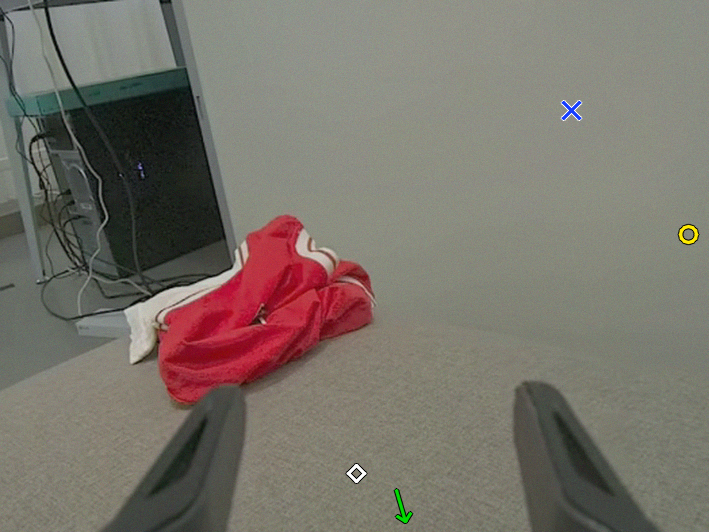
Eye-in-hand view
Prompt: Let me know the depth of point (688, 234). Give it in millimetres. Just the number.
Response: 623

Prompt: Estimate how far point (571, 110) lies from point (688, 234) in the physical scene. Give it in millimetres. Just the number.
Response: 163

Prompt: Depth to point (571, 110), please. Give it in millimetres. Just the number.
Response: 655

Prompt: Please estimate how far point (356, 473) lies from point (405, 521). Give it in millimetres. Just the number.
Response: 45

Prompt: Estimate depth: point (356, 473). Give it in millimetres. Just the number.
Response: 330

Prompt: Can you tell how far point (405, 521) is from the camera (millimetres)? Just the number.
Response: 291

